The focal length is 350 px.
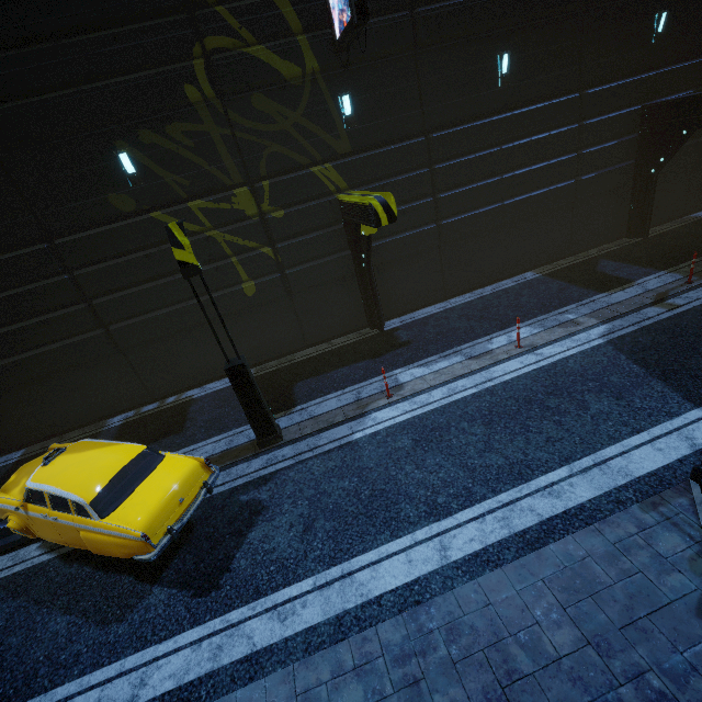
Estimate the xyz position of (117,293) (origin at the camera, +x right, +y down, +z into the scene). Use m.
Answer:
(-7.39, -1.83, 11.12)

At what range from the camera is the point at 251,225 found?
11273 mm

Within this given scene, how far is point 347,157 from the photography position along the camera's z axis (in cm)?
1158

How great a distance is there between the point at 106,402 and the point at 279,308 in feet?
22.9

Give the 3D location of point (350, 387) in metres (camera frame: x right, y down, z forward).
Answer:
(-0.02, 1.11, 10.60)

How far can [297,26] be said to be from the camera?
9562mm

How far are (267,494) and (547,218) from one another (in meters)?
14.6

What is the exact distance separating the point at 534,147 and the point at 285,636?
621 inches

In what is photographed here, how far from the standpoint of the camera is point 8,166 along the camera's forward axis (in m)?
9.33

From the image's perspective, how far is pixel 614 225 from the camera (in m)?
15.2

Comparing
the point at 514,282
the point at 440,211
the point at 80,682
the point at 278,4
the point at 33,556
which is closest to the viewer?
the point at 80,682

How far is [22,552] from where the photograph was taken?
26.6ft

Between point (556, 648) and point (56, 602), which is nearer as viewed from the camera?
point (556, 648)

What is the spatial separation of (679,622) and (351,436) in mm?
6120

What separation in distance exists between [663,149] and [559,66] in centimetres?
511

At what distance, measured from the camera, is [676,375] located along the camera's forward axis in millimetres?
7863

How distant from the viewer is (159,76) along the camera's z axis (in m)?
9.23

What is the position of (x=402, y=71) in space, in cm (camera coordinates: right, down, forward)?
(157, -861, 1082)

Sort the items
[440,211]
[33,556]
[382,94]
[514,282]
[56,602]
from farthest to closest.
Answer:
[514,282], [440,211], [382,94], [33,556], [56,602]

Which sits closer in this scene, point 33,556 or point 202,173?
point 33,556

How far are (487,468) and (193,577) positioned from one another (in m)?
5.94

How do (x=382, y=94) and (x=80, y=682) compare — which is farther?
(x=382, y=94)

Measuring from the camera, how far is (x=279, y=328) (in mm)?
13148
